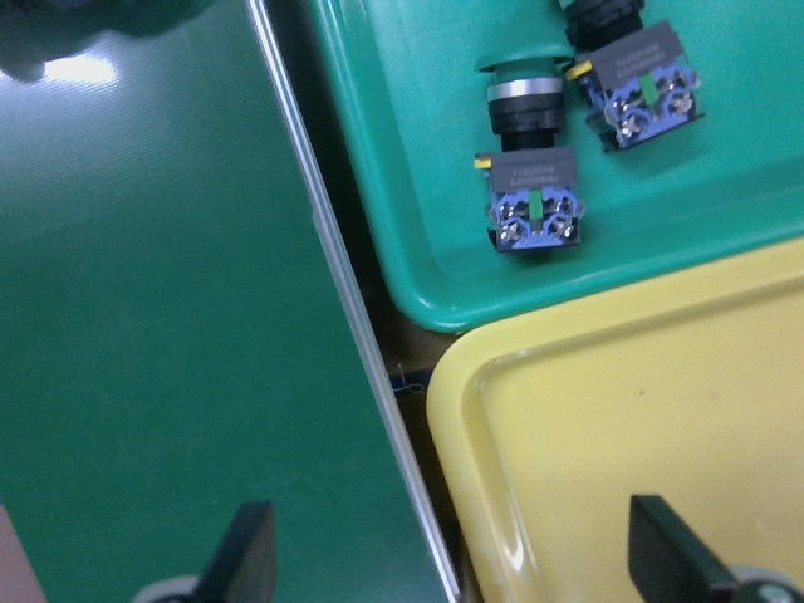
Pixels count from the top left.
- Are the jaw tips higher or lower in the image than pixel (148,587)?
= higher
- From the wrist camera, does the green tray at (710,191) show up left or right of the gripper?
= right
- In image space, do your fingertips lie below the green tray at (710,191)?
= yes
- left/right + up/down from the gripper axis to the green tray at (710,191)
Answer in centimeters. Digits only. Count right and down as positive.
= [11.9, -9.4]
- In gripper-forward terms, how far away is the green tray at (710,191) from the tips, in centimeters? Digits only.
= 10.1
